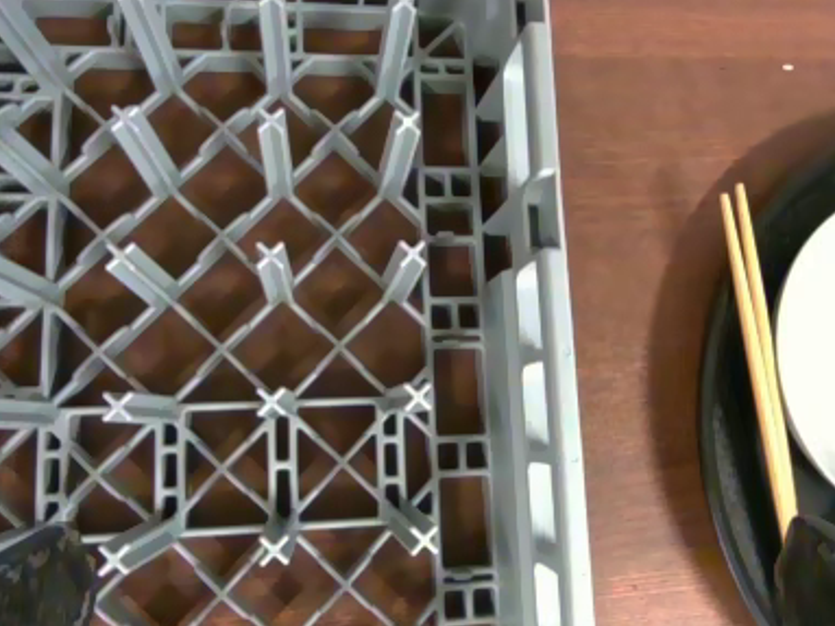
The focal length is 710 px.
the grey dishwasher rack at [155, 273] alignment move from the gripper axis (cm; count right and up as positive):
(-12.7, -5.3)
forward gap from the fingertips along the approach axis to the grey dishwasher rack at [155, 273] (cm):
21.9
